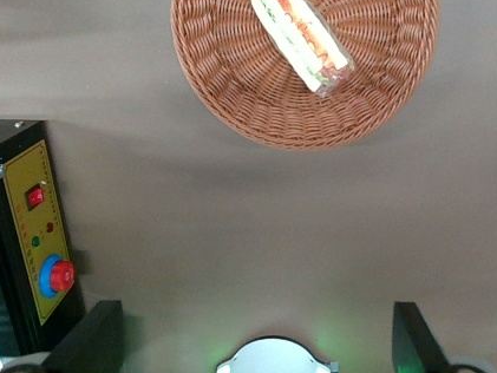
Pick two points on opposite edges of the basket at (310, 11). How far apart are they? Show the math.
True size ≈ 28.8 cm
Opposite edges: (172, 11), (437, 11)
Apparent size = 437 − 172 = 265 px
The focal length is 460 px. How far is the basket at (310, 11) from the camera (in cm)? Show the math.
Distance from the camera = focal length × true size / apparent size = 460 × 28.8 / 265 = 50.0 cm
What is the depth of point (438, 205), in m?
0.644
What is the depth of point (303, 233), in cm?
66.6
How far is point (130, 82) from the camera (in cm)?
58.8
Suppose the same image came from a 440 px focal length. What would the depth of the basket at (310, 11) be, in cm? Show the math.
Distance from the camera = focal length × true size / apparent size = 440 × 28.8 / 265 = 47.8 cm
